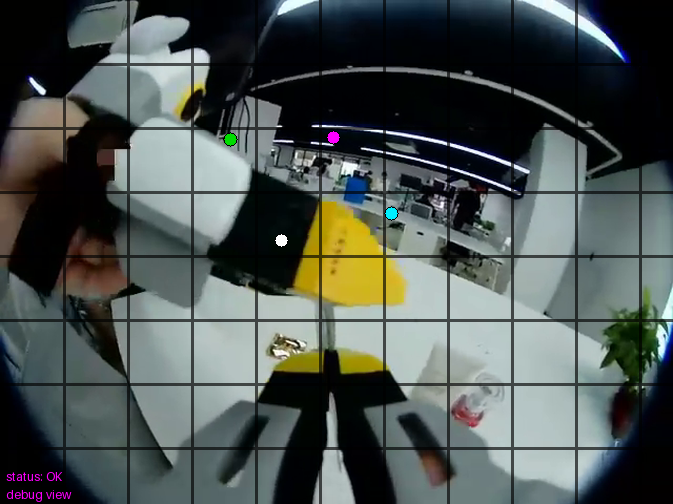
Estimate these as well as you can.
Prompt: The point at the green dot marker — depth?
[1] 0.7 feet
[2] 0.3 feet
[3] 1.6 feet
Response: 3

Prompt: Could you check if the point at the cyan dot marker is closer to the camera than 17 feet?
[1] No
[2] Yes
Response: 2

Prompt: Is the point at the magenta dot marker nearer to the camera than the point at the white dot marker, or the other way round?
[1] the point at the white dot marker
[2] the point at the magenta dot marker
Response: 1

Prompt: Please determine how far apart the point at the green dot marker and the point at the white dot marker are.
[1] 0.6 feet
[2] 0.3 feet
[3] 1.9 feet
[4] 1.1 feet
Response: 3

